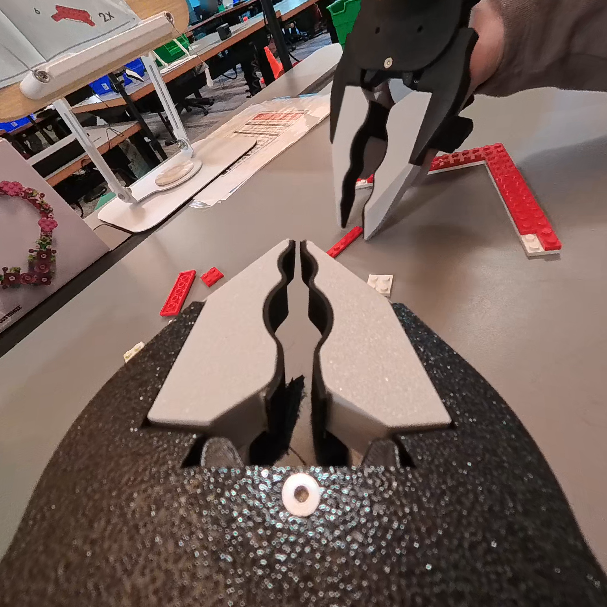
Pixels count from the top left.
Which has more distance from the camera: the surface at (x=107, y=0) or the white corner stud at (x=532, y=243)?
The surface at (x=107, y=0)
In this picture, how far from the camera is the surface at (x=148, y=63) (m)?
0.395 m
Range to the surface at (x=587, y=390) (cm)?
14.4 cm
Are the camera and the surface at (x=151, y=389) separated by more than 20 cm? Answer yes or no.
No
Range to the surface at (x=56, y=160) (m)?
1.266 m
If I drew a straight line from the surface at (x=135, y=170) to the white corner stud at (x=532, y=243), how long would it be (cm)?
226.5 cm
